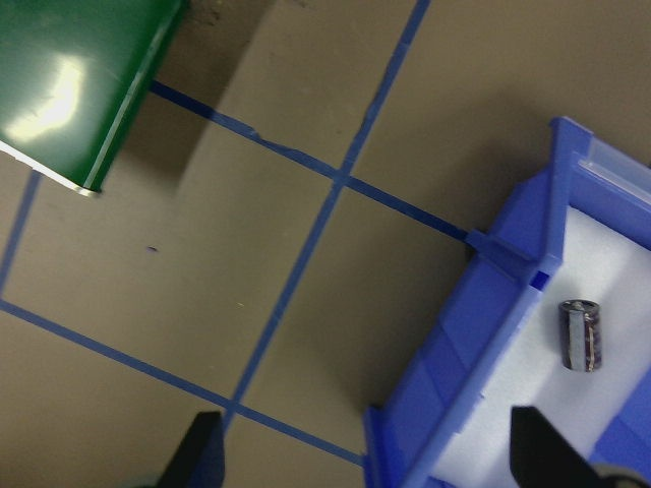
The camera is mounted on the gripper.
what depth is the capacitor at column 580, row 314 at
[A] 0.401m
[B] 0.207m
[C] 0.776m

[A]

